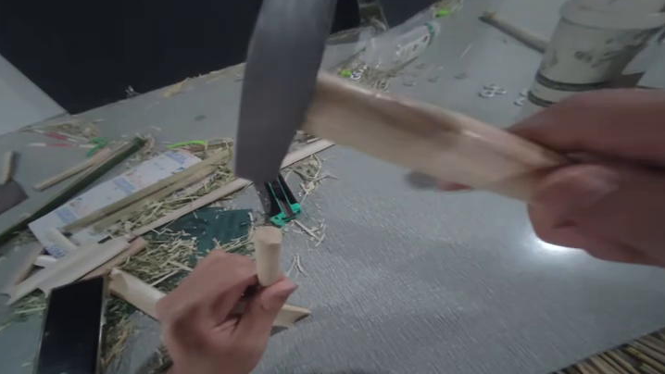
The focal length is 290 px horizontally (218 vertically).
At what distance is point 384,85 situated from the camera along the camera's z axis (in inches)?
23.52

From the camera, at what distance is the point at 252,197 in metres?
0.417

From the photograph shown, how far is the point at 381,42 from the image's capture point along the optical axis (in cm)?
62.1

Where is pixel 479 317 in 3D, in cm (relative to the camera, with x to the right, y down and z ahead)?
(13.9, 16.2, 25.4)

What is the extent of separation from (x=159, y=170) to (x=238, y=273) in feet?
1.337

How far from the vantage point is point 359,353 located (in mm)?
237

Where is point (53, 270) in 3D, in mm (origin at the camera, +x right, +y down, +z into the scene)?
(-375, 147, 351)

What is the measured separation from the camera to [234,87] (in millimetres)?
674

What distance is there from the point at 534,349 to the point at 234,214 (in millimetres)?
378

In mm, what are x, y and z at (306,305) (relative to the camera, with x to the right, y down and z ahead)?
(-27, 166, 281)

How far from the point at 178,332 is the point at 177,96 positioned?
705 mm

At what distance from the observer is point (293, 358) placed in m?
0.240

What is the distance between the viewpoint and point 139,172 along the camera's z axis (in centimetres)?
48.9

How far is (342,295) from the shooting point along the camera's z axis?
0.283m

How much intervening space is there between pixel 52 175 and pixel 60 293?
34.6 centimetres

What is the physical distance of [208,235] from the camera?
0.370 m
